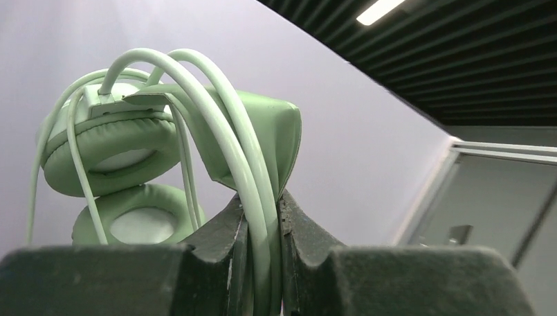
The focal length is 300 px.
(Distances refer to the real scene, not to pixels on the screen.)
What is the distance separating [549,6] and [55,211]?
2.562m

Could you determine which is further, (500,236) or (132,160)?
(500,236)

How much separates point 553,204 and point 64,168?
11.112 feet

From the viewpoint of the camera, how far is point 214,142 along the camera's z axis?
0.384 ft

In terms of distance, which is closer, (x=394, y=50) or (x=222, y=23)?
(x=222, y=23)

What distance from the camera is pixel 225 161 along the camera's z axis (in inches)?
4.63

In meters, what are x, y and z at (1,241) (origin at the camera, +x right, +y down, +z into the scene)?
(-0.612, 0.184, 0.634)

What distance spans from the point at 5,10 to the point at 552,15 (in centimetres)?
255.8

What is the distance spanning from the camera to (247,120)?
4.36 inches

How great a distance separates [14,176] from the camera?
2.052ft

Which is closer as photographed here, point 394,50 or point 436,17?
point 436,17

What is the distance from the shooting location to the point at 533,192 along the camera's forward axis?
8.857ft

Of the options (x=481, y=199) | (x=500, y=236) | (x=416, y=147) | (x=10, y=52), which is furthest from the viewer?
(x=481, y=199)

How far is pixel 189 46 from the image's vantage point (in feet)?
2.070

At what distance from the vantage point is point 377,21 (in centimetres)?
274.1

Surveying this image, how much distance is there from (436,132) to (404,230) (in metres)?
0.274

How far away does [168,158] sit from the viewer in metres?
0.230

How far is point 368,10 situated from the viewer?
8.562 feet

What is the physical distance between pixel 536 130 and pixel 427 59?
1.332 meters

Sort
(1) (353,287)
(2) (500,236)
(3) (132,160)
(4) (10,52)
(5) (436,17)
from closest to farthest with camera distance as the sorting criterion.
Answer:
(1) (353,287) < (3) (132,160) < (4) (10,52) < (5) (436,17) < (2) (500,236)

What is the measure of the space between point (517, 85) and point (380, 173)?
2623 mm

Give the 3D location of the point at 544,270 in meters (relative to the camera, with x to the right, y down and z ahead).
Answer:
(2.047, 0.864, 2.326)

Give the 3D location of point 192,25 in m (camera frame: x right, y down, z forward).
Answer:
(-0.184, -0.281, 0.628)
